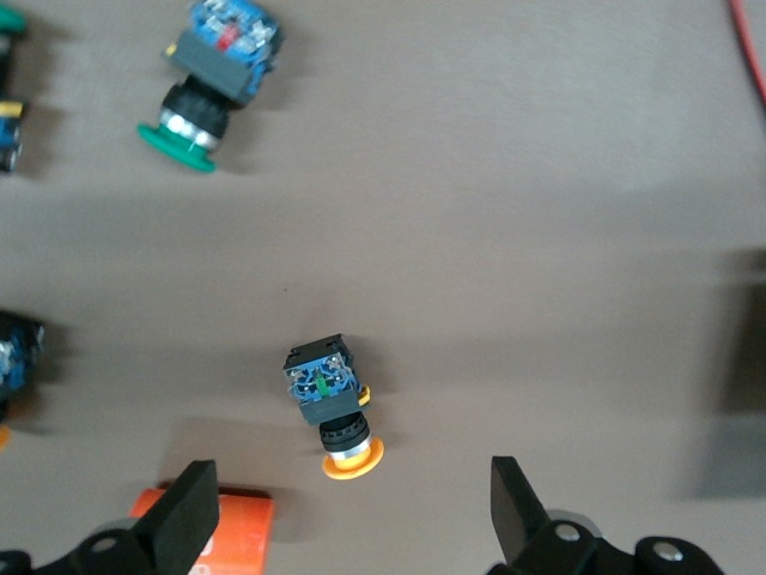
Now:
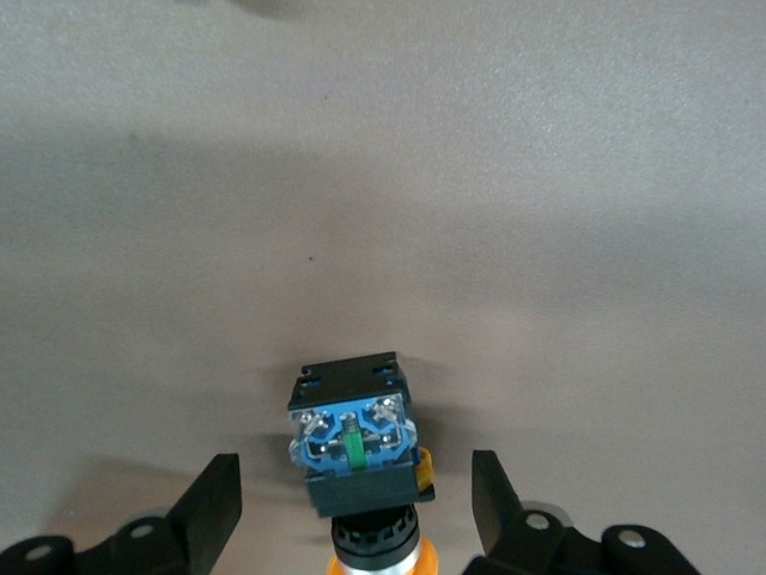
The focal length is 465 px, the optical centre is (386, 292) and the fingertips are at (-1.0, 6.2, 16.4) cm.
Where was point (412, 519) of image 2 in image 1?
[362, 422]
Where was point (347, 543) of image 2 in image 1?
[327, 438]
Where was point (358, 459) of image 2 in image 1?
[324, 391]
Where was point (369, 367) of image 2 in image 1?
[325, 343]
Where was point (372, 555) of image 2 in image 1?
[341, 442]
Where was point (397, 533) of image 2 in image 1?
[353, 429]
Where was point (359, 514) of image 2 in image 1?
[331, 421]
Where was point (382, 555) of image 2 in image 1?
[346, 441]
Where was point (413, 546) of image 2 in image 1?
[365, 437]
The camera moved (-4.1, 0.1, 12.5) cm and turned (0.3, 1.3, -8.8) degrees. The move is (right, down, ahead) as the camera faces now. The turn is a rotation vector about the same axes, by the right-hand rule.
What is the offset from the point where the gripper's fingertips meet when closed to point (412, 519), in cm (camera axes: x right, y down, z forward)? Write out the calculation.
Same point in image 1: (362, 422)
Lens distortion: small
Corrected for the turn = (362, 422) rotated by (-0.3, -1.3, 8.8) degrees = (332, 419)
Shift in y = 419 - 519 = -100 px
Pixels from centre = 419 - 292 = 127 px
Depth = (focal length · move down - pixels from centre · move ahead) / shift = (465 · 0.1 - 127 · 12.5) / (-100) = (46.5 - 1587.5) / (-100) = -1541 / (-100) = 15.4 cm
Right of the camera = (x - centre x) · depth / focal length = (412 - 386) · 15.4 / 465 = 0.9 cm
Down from the camera = (y - centre y) · depth / focal length = (519 - 292) · 15.4 / 465 = 7.5 cm
Offset = (right, down, depth) - fingertips = (0.9, 7.5, 15.4) - (-1.0, 6.2, 16.4) = (1.9, 1.3, -1.0) cm
Between the fingers? maybe
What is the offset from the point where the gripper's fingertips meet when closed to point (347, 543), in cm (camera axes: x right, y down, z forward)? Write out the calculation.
Same point in image 1: (327, 438)
Lens distortion: small
Corrected for the turn = (327, 438) rotated by (-0.3, -1.3, 8.8) degrees = (294, 430)
Shift in y = 430 - 543 = -113 px
Pixels from centre = 430 - 292 = 138 px
Depth = (focal length · move down - pixels from centre · move ahead) / shift = (465 · 0.1 - 138 · 12.5) / (-113) = (46.5 - 1725) / (-113) = -1678.5 / (-113) = 14.9 cm
Right of the camera = (x - centre x) · depth / focal length = (347 - 386) · 14.9 / 465 = -1.2 cm
Down from the camera = (y - centre y) · depth / focal length = (543 - 292) · 14.9 / 465 = 8.0 cm
Offset = (right, down, depth) - fingertips = (-1.2, 8.0, 14.9) - (-1.0, 6.2, 16.4) = (-0.2, 1.8, -1.5) cm
Between the fingers? maybe
